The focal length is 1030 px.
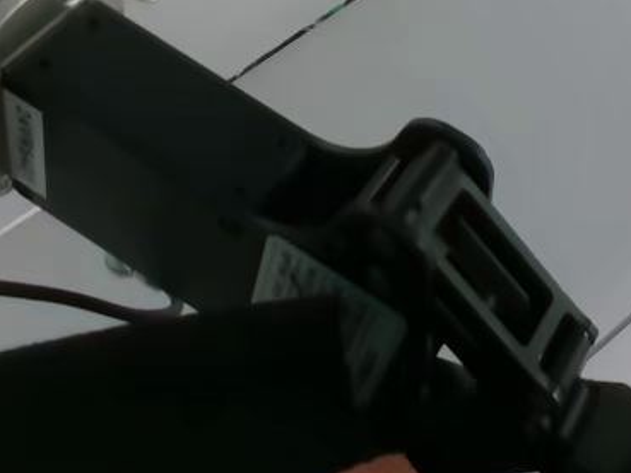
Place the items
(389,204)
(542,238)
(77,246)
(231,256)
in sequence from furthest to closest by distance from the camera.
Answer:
(77,246) → (542,238) → (231,256) → (389,204)

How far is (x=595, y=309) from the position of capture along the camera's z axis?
61.1 cm

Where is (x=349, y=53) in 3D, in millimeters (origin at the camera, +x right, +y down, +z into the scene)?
(28, -152, 855)

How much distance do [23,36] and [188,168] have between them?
0.159 feet

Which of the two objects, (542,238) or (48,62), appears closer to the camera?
(48,62)

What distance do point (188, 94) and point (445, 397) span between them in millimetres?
81

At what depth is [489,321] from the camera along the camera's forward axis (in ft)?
0.62

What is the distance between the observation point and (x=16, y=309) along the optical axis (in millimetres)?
758

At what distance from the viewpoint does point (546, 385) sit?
0.19m

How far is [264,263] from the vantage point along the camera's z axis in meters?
0.20

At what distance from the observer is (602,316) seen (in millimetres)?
607

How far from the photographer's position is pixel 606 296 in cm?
61.6

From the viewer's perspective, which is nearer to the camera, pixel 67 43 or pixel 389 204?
pixel 389 204

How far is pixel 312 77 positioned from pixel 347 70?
0.100 ft

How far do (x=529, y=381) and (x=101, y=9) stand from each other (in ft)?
0.40

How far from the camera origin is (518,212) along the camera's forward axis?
68.3cm

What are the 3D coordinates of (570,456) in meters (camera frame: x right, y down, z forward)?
(0.049, 0.042, 0.197)

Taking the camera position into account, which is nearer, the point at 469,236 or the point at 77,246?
the point at 469,236

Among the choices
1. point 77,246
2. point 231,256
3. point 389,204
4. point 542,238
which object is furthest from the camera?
point 77,246

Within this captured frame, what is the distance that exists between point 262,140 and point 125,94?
3.0 cm

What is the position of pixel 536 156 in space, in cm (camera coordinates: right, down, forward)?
(15.3, -5.6, 71.3)

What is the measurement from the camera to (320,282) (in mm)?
196

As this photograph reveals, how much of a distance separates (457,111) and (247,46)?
7.81 inches
